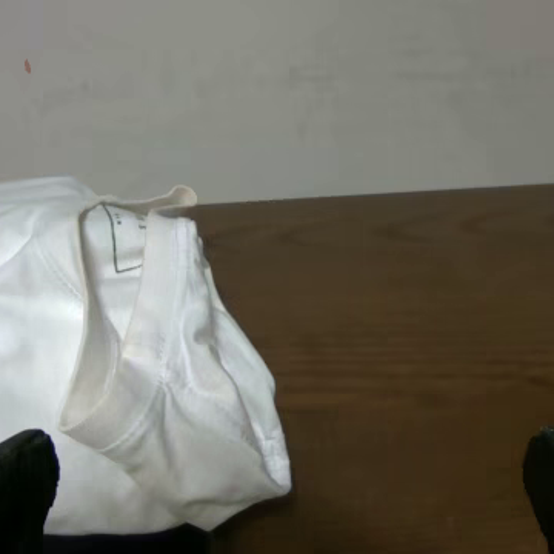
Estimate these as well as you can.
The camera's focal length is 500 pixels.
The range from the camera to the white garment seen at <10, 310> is 201 mm.
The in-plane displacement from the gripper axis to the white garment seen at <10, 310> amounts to 114 mm to the left and 28 mm down.
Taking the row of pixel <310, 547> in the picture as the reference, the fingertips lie above it.
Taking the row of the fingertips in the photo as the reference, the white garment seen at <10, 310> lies above it.
